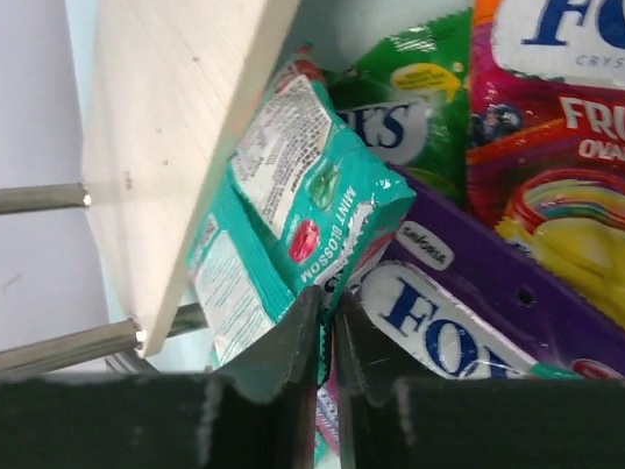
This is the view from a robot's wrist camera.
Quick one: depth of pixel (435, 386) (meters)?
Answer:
approx. 0.03 meters
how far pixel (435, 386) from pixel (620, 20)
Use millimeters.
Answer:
approx. 114 millimeters
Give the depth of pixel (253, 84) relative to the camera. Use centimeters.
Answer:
approx. 21 centimeters
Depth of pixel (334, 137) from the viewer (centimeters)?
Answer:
approx. 15 centimeters
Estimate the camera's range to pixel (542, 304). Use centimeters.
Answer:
approx. 14 centimeters
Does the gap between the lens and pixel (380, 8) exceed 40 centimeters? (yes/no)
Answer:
no
